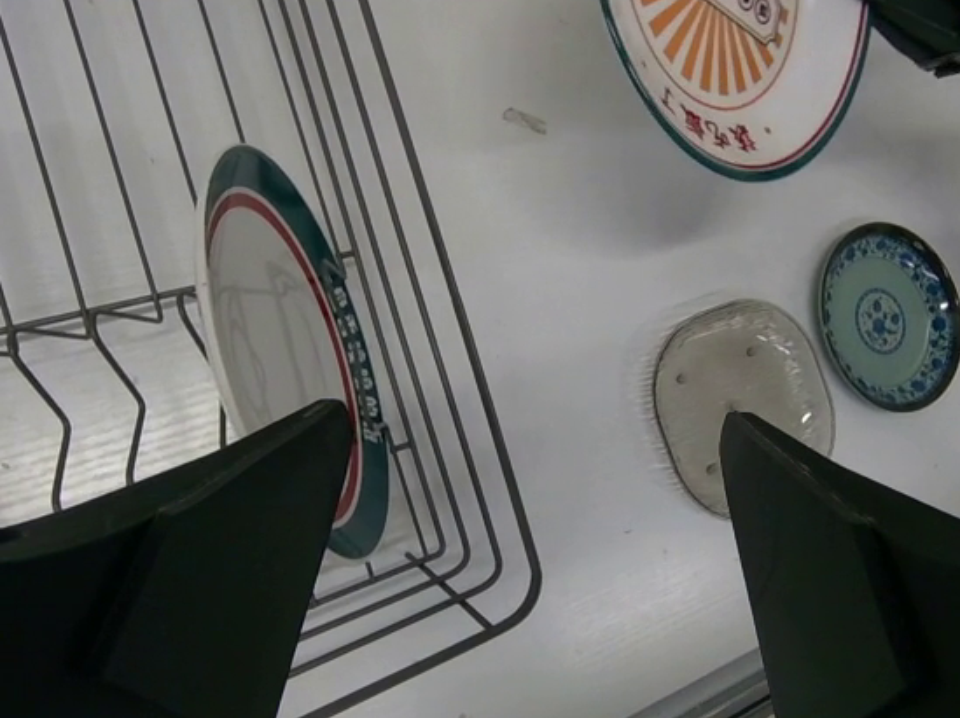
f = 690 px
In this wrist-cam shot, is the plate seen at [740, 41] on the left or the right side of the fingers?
Right
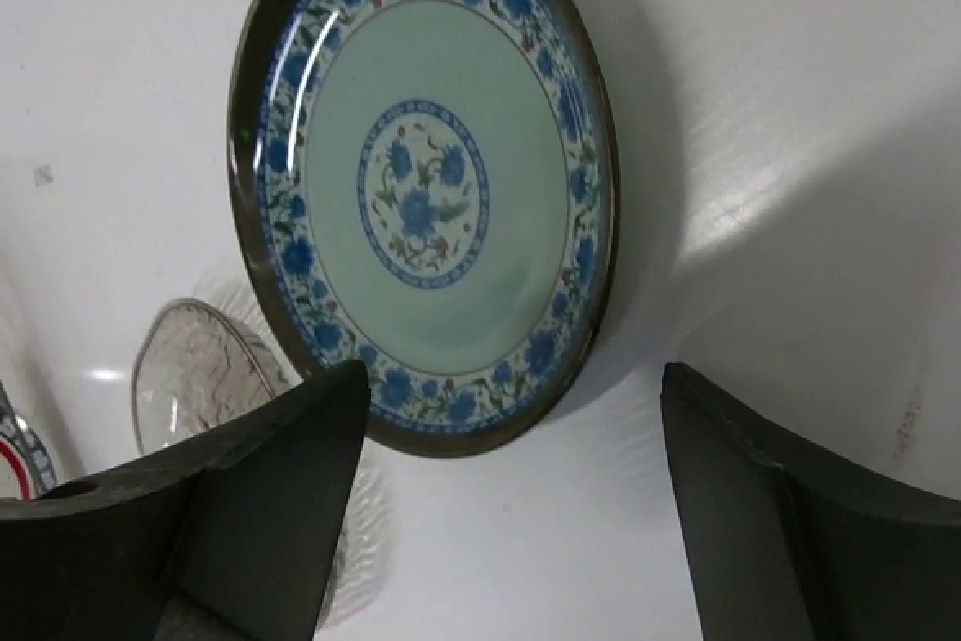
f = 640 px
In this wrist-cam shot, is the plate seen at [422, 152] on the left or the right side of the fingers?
Left
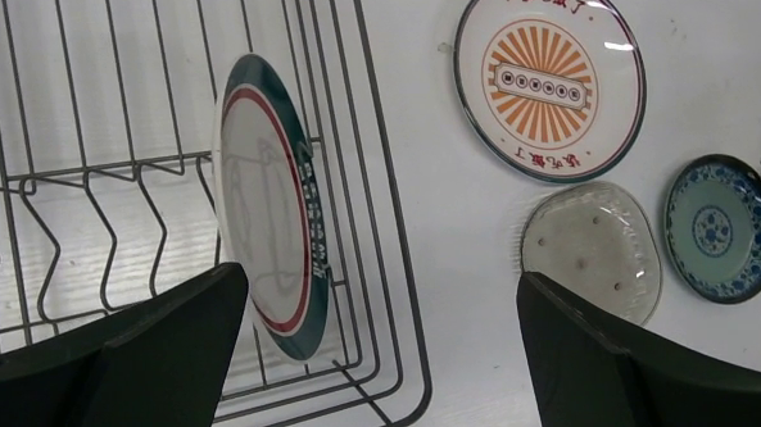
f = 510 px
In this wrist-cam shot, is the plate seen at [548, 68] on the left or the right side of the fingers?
Right
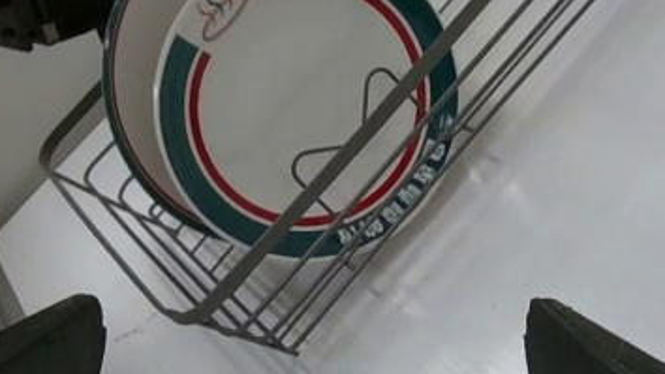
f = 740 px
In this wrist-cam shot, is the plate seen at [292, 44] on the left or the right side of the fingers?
Left
